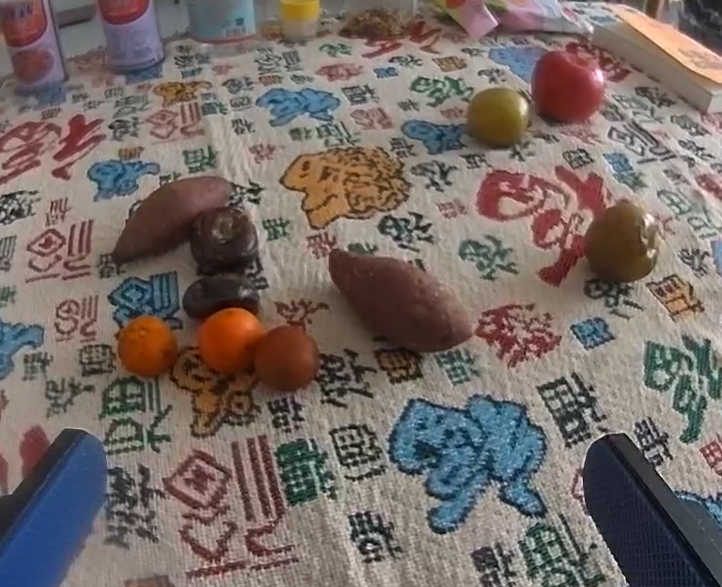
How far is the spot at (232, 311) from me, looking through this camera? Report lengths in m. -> That's 0.289 meters.
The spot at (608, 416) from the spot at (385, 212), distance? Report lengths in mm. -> It's about 202 millimeters.
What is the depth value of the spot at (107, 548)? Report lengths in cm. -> Approximately 22.5 centimeters.
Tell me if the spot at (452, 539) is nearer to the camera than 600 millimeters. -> Yes.
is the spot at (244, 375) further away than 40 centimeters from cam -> No.
